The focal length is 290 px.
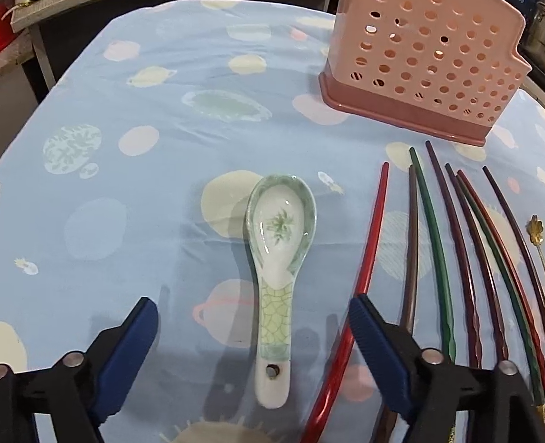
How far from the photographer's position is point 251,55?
255 mm

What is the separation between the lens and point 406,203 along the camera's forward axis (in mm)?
187

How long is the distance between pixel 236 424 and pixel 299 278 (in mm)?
79

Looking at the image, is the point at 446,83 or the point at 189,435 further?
the point at 446,83

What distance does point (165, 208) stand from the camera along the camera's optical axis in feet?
0.526

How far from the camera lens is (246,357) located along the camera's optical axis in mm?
124

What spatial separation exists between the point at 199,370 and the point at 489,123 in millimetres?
321

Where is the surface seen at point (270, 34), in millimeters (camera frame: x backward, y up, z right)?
(-280, 208, 1)

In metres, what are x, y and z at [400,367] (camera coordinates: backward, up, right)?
(-0.071, -0.042, 0.037)

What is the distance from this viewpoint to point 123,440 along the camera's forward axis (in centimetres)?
9.2

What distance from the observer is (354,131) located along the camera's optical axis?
0.715 feet

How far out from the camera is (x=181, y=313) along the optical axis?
131 millimetres

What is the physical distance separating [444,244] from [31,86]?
62.6 centimetres

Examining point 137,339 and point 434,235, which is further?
point 434,235

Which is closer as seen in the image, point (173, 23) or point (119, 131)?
point (119, 131)

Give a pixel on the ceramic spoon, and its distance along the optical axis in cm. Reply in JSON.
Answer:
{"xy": [279, 262], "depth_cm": 14.9}

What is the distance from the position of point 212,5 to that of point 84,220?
0.332 m

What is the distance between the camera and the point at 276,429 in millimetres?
107
